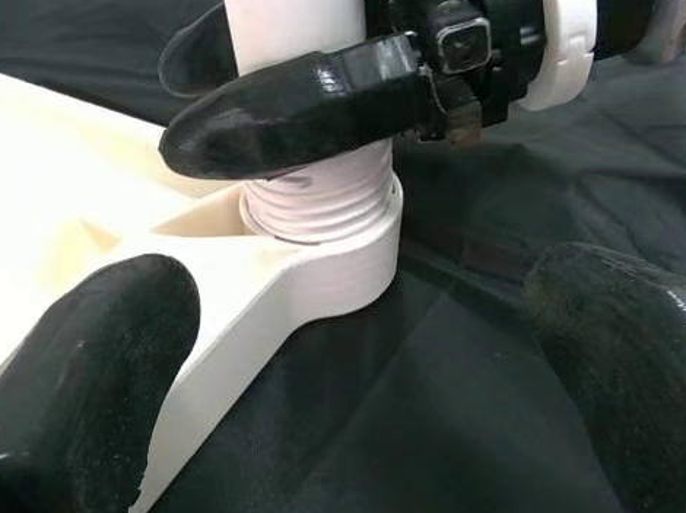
camera range to pixel column 498, row 159 - 9.6 in
closer to camera (pixel column 318, row 449 vs pixel column 615, row 452) - Pixel column 615, row 452
pixel column 631, row 343 to pixel column 498, row 159 straight line - 7.1 in
farther one between pixel column 631, row 343 and pixel column 460, row 91 - Pixel column 460, row 91
estimated depth of pixel column 107, row 225 - 7.9 in
pixel column 677, row 200 depth estimate - 8.9 in
